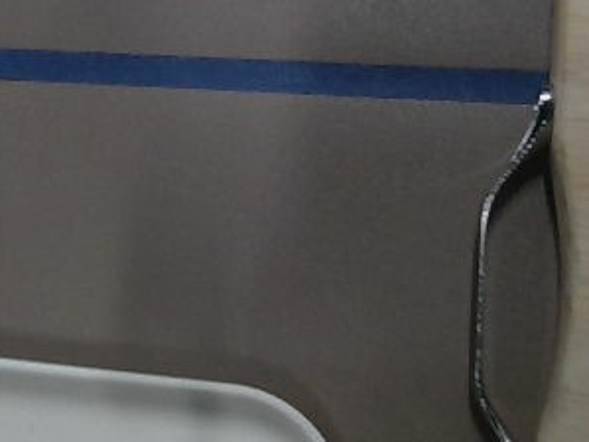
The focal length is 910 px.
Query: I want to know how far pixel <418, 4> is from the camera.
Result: ~10.5 in
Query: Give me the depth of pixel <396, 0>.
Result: ~10.6 in
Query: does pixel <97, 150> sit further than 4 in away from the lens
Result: yes
